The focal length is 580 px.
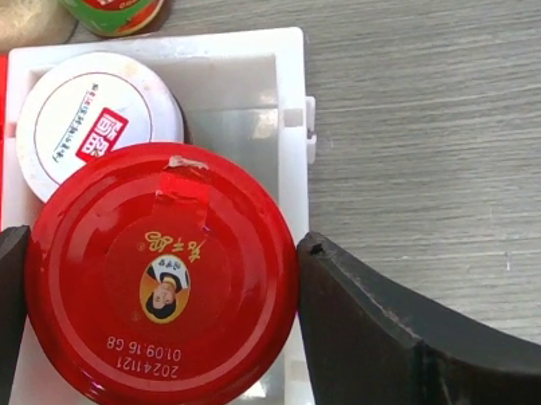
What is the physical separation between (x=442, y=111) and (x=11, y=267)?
22.3 cm

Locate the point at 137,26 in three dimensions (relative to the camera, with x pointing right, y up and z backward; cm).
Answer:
(-6.7, 8.9, -28.3)

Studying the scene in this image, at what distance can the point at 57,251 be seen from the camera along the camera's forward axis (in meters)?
0.13

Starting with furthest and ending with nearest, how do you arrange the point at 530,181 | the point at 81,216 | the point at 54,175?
the point at 530,181, the point at 54,175, the point at 81,216

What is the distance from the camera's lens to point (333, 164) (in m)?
0.29

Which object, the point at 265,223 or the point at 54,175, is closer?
the point at 265,223

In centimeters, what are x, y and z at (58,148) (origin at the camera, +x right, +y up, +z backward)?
(-7.6, 1.9, -19.8)

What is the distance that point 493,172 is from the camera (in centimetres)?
28.5

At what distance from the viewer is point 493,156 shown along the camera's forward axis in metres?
0.28

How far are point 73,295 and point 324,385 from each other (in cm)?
5.8

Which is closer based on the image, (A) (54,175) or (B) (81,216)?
(B) (81,216)

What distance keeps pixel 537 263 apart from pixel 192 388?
0.658ft

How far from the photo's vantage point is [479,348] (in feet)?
0.27

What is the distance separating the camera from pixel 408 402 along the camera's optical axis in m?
0.08

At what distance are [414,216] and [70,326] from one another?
0.637 ft

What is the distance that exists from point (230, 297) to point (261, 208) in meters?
0.02

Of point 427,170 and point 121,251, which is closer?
point 121,251

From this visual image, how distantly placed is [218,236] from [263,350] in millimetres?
28

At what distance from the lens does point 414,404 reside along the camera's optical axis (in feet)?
0.27

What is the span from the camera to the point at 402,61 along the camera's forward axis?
0.29 meters

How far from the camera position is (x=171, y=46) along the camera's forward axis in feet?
0.72

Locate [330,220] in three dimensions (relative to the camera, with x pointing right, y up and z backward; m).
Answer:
(0.027, -0.008, -0.288)

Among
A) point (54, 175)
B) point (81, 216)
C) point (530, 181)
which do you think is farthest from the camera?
point (530, 181)
